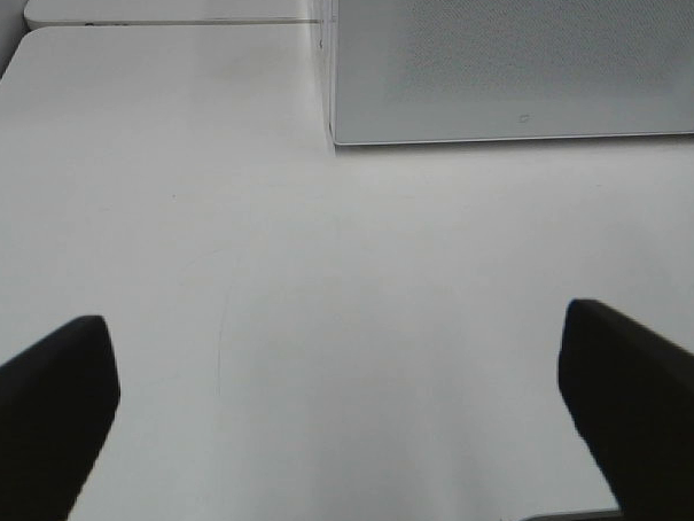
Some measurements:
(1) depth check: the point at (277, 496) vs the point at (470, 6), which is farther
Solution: The point at (470, 6).
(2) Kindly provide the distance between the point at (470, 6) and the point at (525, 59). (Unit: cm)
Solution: Around 7.4 cm.
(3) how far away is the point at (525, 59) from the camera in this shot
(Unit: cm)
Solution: Around 47.3 cm.
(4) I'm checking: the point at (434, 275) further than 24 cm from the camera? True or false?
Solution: True.
